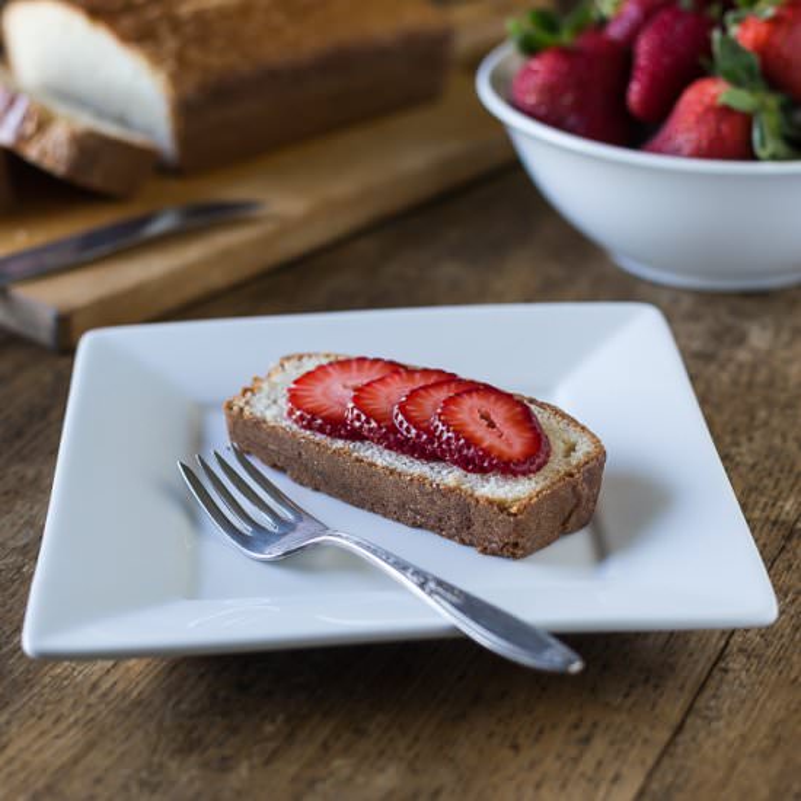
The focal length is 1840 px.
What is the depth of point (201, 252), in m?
0.678
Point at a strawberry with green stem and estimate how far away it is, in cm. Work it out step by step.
Position in the image: (571, 76)
Opposite edges: (529, 13), (621, 143)
Size in the image = √((621 - 529)² + (143 - 13)²) = 159 px
Real size ≈ 5.7 cm
Distance = focal length × real size / size in the image = 1840 × 5.7 / 159 = 66.0 cm
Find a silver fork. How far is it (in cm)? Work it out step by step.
Position in the image: (312, 530)
Opposite edges: (178, 466), (580, 667)
Size in the image = √((580 - 178)² + (667 - 466)²) = 449 px
Real size ≈ 11.6 cm
Distance = focal length × real size / size in the image = 1840 × 11.6 / 449 = 47.5 cm
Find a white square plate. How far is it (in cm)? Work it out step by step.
Position in the image: (326, 594)
Opposite edges: (53, 507), (723, 478)
Size in the image = √((723 - 53)² + (507 - 478)²) = 671 px
Real size ≈ 17.8 cm
Distance = focal length × real size / size in the image = 1840 × 17.8 / 671 = 48.8 cm
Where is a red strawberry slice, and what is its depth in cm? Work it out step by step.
Position in the image: (490, 433)
Opposite edges: (436, 415), (549, 452)
Size in the image = √((549 - 436)² + (452 - 415)²) = 119 px
Real size ≈ 3.2 cm
Distance = focal length × real size / size in the image = 1840 × 3.2 / 119 = 49.5 cm
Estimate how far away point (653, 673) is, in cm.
45.8
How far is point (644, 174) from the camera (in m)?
0.627
